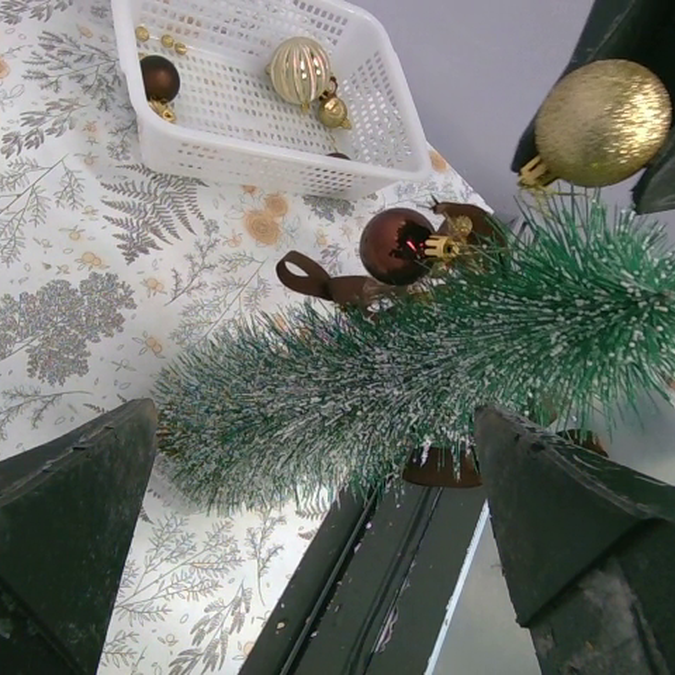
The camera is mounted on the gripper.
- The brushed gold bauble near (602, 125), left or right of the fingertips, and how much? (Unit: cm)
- 8 centimetres to the right or so.
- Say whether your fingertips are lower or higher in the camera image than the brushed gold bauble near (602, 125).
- In the camera image, the fingertips appear lower than the brushed gold bauble near (602, 125).
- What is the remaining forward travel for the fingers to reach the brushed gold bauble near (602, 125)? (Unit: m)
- 0.07 metres in the pointing direction.
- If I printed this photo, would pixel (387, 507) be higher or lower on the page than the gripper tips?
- In the photo, pixel (387, 507) appears lower than the gripper tips.
